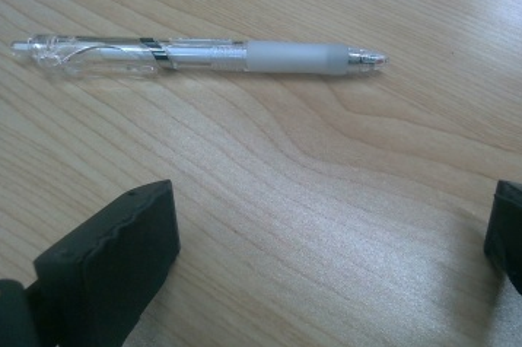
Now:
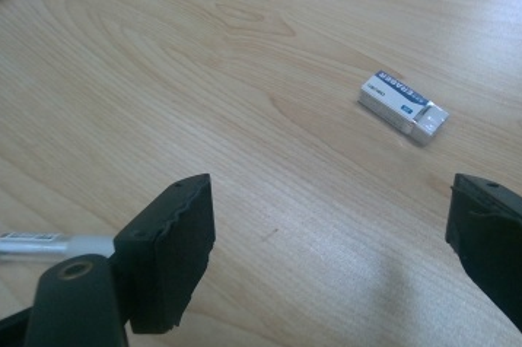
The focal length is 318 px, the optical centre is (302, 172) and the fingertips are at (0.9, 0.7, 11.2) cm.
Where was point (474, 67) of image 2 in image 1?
out of view
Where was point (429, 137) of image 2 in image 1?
out of view
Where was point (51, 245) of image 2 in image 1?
[229, 48]
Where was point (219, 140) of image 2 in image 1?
out of view
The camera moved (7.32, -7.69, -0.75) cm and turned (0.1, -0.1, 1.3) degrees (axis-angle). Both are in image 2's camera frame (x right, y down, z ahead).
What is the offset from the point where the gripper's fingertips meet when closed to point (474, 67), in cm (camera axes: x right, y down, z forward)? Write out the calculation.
In image 1: out of view, so can't triangulate
Depth by eye ≈ 18.1 cm
Right of the camera = (x − centre x) × depth ÷ focal length = (474 − 302) × 18.1 ÷ 318 = 9.8 cm
Down from the camera = (y − centre y) × depth ÷ focal length = (67 − 172) × 18.1 ÷ 318 = -6.0 cm
Offset = (right, down, depth) − fingertips = (9.8, -6.0, 18.1) − (0.9, 0.7, 11.2) = (8.9, -6.7, 6.9) cm
Between the fingers? no
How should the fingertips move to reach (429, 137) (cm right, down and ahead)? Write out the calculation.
In image 1: out of view, so can't triangulate
Depth by eye ≈ 15.2 cm
Right of the camera = (x − centre x) × depth ÷ focal length = (429 − 302) × 15.2 ÷ 318 = 6.1 cm
Down from the camera = (y − centre y) × depth ÷ focal length = (137 − 172) × 15.2 ÷ 318 = -1.7 cm
Offset = (right, down, depth) − fingertips = (6.1, -1.7, 15.2) − (0.9, 0.7, 11.2) = (5.2, -2.4, 4.0) cm
Between the fingers? no
